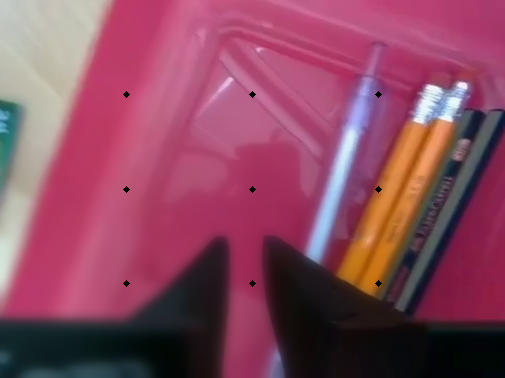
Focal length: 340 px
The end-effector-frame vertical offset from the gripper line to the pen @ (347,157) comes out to 23 millimeters up.
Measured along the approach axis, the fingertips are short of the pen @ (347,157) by 27 millimeters.
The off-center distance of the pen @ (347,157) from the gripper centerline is 40 millimeters right.
